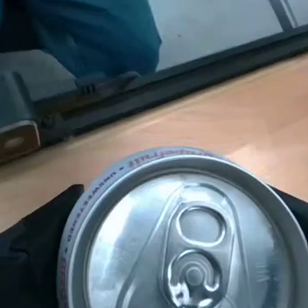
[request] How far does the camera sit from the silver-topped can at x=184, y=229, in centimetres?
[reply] 7.0 centimetres or so.
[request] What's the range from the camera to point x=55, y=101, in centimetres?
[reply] The camera is 15.4 centimetres from point x=55, y=101.
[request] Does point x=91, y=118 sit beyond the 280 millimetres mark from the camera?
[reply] no
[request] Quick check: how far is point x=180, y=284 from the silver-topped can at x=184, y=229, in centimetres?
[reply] Estimated: 1.3 centimetres.
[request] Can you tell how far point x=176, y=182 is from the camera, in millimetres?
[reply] Approximately 73 millimetres.
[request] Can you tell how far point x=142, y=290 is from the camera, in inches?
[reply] Around 2.6 inches.
